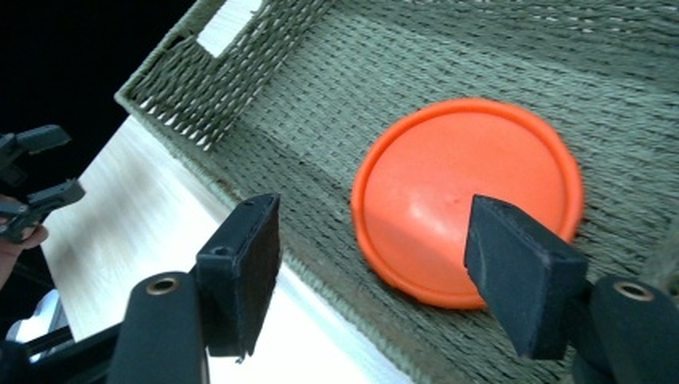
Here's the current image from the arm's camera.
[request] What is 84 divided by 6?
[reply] 14
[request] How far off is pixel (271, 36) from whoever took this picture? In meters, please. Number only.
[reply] 0.376
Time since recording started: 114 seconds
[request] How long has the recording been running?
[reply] 114 seconds
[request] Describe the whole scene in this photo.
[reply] A round orange object lies inside a grey-green woven basket on a pale surface. Dark gripper fingers reach in from the bottom of the view. At the left edge, part of a hand and another dark gripper-like device show against a black background.
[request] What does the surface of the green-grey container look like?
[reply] It has a woven texture made of thin, cord-like strands.
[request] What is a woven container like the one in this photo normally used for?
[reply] Holding or storing things
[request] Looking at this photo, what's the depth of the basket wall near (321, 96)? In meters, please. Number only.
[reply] 0.359
